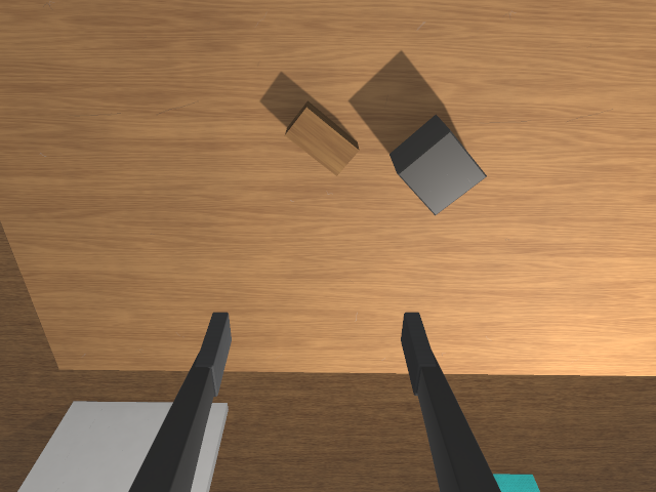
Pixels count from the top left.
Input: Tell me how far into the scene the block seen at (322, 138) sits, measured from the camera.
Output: roughly 40.6 centimeters
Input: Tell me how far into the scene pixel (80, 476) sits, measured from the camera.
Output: roughly 161.0 centimeters
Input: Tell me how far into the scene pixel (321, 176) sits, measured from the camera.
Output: roughly 45.4 centimeters
